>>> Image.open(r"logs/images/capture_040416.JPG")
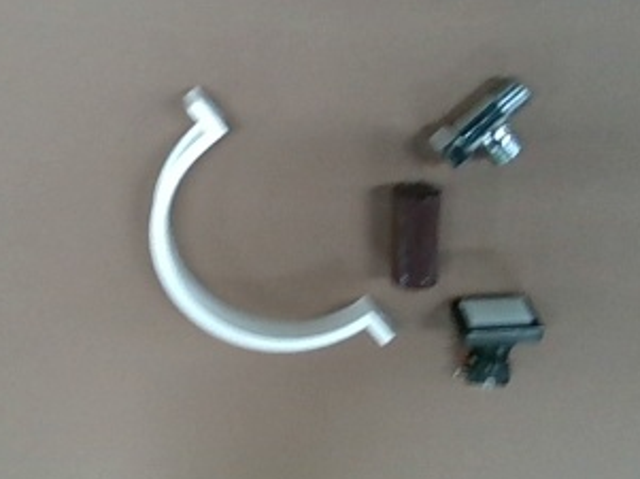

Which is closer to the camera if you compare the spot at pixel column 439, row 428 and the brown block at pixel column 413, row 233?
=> the brown block at pixel column 413, row 233
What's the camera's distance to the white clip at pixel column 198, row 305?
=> 0.510 metres
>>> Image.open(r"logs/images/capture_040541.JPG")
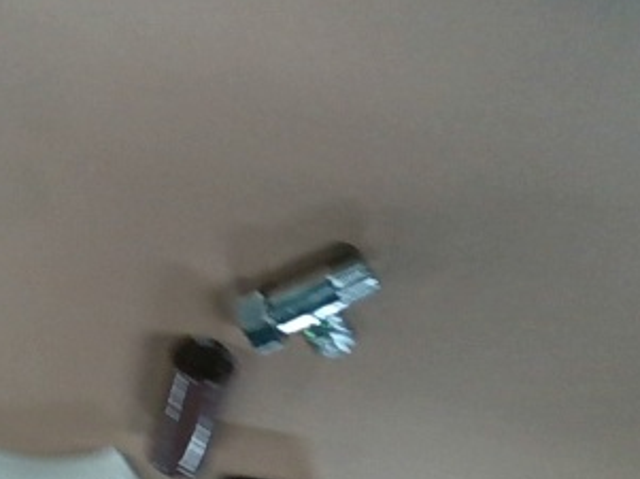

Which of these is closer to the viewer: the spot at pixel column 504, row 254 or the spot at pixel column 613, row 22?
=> the spot at pixel column 613, row 22
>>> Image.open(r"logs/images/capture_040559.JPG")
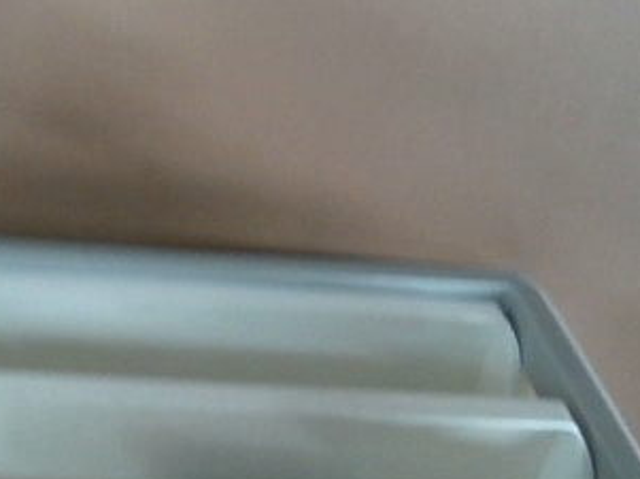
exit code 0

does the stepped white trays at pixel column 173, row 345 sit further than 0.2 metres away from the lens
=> yes
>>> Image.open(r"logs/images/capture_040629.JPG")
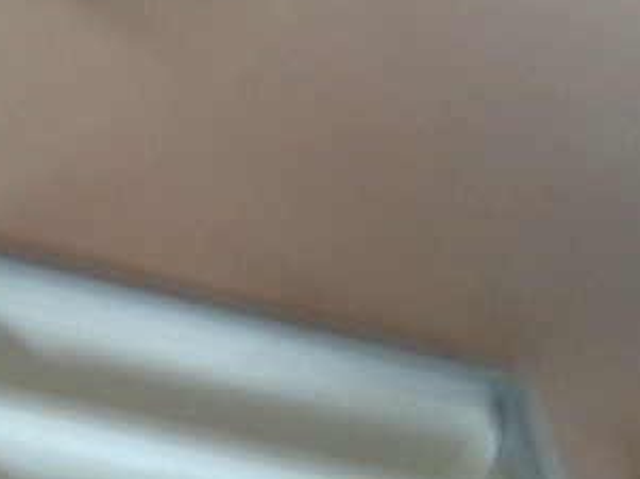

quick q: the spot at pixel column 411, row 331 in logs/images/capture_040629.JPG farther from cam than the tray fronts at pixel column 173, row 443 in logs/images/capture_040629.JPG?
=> yes
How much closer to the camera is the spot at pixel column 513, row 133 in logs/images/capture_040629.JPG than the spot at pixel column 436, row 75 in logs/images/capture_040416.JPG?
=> 0.154 metres
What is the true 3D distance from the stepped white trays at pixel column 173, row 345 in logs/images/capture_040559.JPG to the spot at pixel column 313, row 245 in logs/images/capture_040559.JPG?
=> 0.071 metres
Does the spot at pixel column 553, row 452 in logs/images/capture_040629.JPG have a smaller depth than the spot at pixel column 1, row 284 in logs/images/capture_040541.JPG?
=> no
